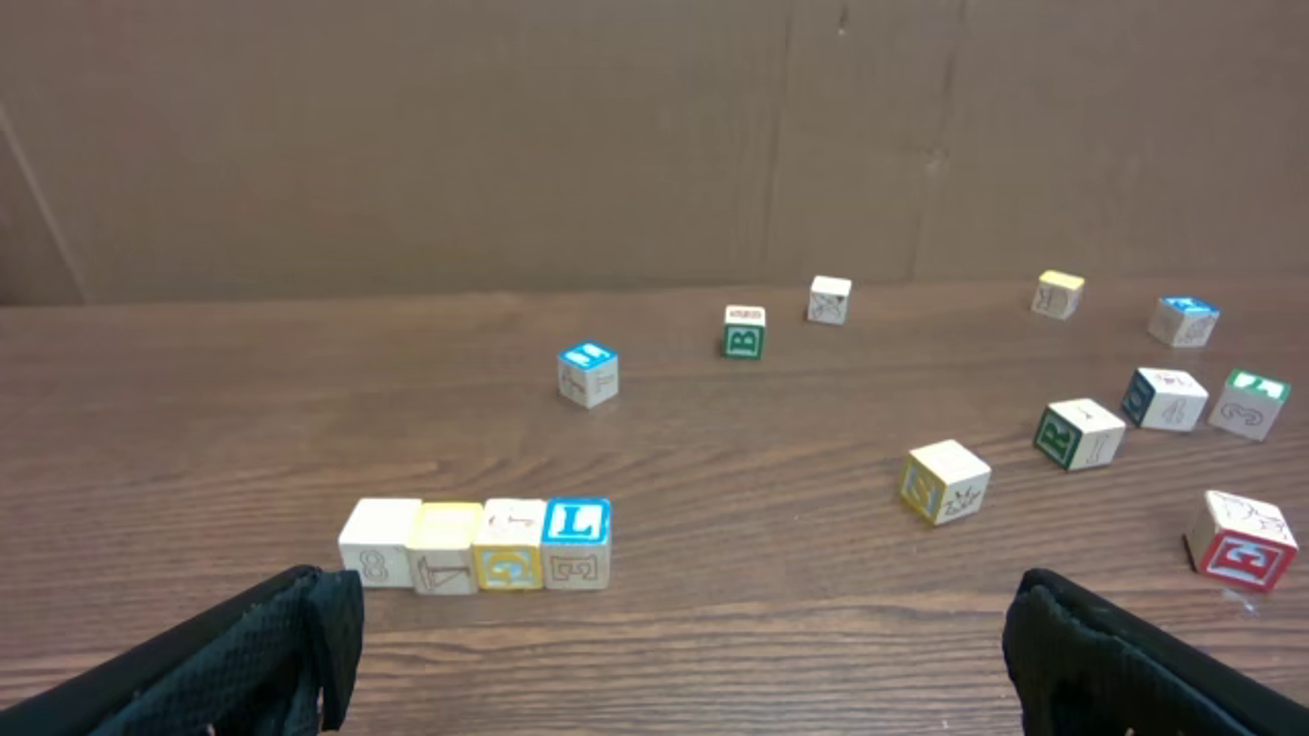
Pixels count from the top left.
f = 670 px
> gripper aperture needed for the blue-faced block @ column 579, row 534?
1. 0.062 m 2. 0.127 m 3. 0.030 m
3
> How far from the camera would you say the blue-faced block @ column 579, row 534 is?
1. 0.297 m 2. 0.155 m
1
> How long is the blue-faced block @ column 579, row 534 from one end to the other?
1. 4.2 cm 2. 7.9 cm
1
